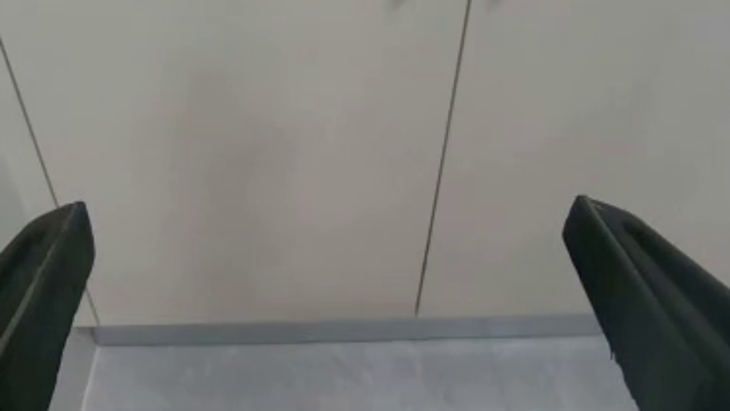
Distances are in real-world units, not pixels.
Straight-line distance, the spot at pixel (380, 59) to the spot at pixel (4, 136): 354 millimetres.
Between the spot at pixel (541, 92) and the spot at pixel (269, 357), the one closer to the camera is the spot at pixel (541, 92).
Comparing the spot at pixel (476, 278) and the spot at pixel (4, 136), the smaller distance from the camera belongs to the spot at pixel (4, 136).
The distance of the spot at pixel (476, 278) from the spot at pixel (541, 92) is about 246 millimetres.
Weighing the spot at pixel (568, 380) against the spot at pixel (380, 59) for camera distance, the nearer is the spot at pixel (380, 59).
The distance from the camera to the spot at pixel (147, 169) comes out to 615 millimetres.
Going straight from the spot at pixel (147, 169) to the spot at pixel (269, 357) covers 359 millimetres.
